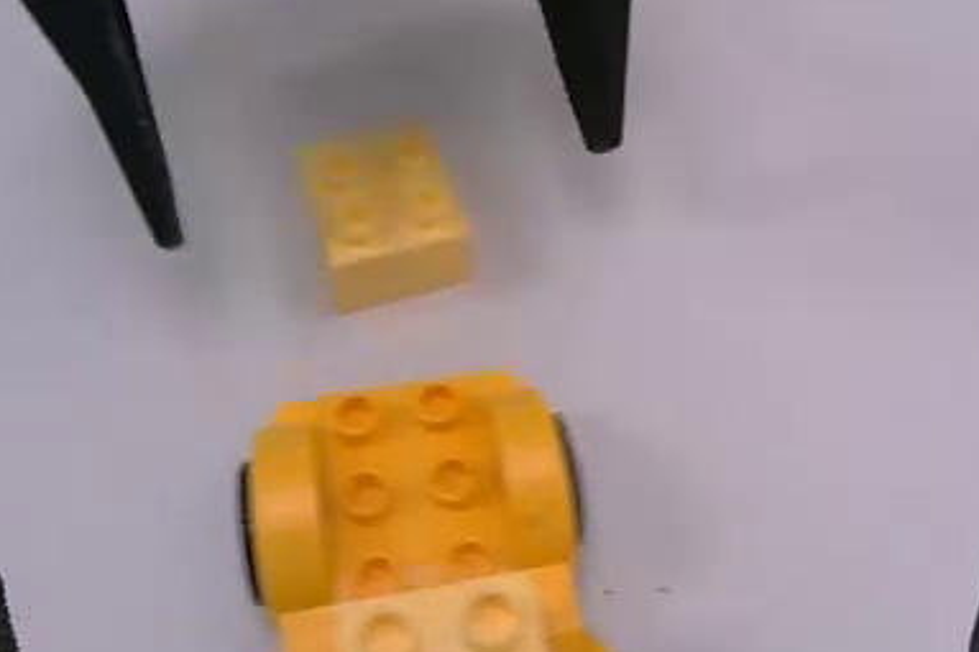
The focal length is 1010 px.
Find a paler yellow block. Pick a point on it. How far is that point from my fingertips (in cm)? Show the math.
Where the fingertips would meet: at (490, 617), depth ≈ 9.5 cm
Paler yellow block: at (382, 193), depth ≈ 23.6 cm
Ahead = object depth - fingertip depth = 23.6 - 9.5 = 14.1 cm
Right of the fingertips ≈ -2.5 cm
Down from the fingertips ≈ -4.8 cm
Total distance = sqrt(ahead^2 + right^2 + down^2) = sqrt(14.1^2 + (-2.5)^2 + (-4.8)^2) = 15.1 cm
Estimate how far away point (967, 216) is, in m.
0.26
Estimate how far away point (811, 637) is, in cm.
19.3
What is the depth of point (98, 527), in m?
0.20
